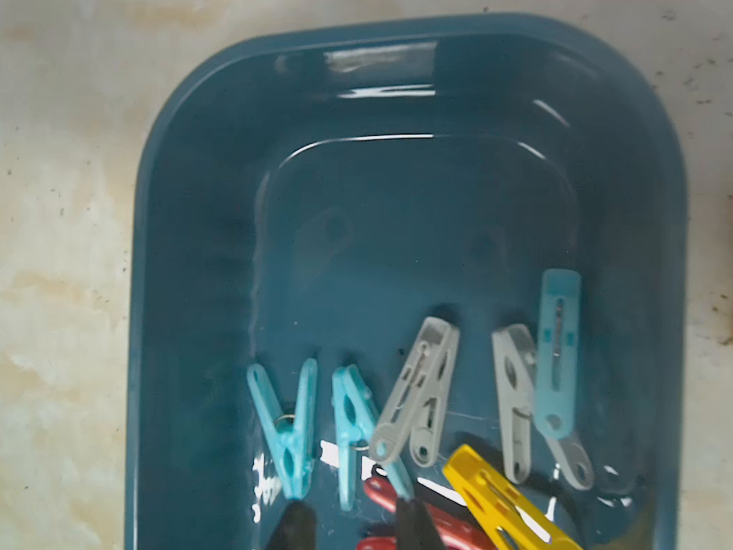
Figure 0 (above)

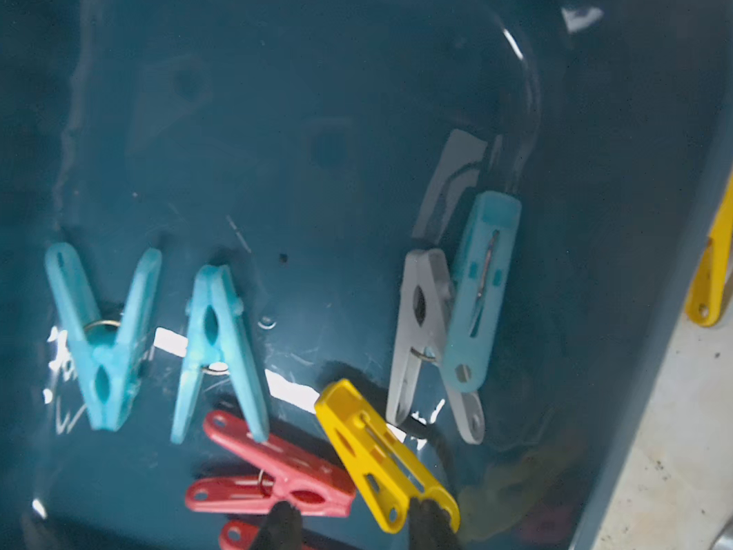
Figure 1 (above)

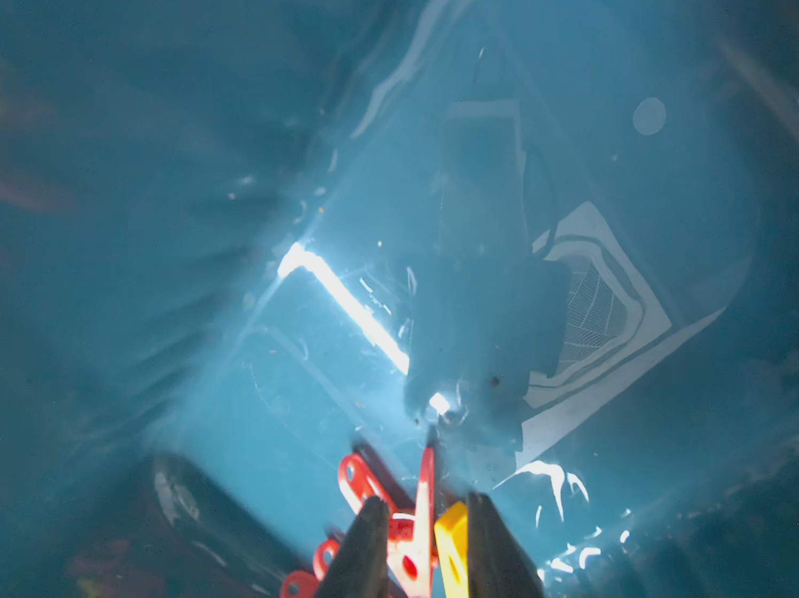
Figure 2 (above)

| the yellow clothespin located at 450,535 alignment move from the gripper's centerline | 0.6 cm right, then 1.9 cm down. |
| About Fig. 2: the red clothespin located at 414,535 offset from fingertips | 0.5 cm left, then 2.3 cm down, then 0.4 cm forward. |
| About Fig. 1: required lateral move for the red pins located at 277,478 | Left. |
